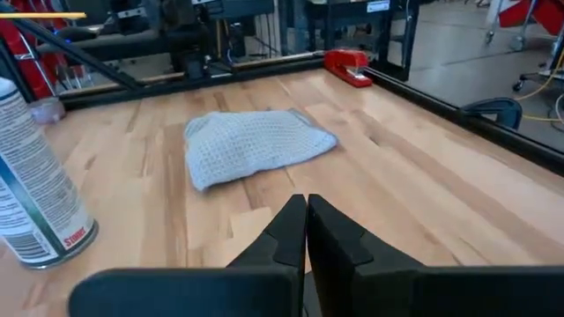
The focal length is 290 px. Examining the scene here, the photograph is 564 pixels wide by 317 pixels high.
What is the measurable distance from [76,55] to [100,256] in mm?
564

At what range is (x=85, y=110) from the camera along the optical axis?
626 mm

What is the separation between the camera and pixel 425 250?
0.26m

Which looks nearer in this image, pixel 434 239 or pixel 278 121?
pixel 434 239

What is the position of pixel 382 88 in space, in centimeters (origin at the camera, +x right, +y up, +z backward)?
(23.3, 15.7, -62.1)

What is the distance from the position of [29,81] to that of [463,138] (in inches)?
34.24

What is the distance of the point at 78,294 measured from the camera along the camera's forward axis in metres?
0.04

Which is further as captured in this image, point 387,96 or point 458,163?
point 387,96

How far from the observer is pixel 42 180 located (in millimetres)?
251

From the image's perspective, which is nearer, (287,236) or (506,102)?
(287,236)

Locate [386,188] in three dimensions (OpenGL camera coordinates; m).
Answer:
(0.131, -0.033, -0.338)

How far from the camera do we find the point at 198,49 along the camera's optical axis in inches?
27.47

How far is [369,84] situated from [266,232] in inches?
25.11

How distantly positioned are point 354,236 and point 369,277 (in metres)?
0.02

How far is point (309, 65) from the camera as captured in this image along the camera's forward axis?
2.643 feet

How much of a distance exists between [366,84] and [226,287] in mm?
672

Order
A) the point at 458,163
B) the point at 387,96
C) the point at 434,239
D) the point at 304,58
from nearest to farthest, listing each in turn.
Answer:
1. the point at 434,239
2. the point at 458,163
3. the point at 387,96
4. the point at 304,58

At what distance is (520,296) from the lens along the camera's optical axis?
3.5 cm

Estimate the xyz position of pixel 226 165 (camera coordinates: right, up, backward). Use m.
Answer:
(-0.061, -0.005, -0.360)

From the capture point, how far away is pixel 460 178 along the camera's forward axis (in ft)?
1.13

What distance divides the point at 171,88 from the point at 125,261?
49.9 cm

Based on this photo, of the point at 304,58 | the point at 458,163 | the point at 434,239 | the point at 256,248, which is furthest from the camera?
the point at 304,58

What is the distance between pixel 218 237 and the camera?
29.3cm
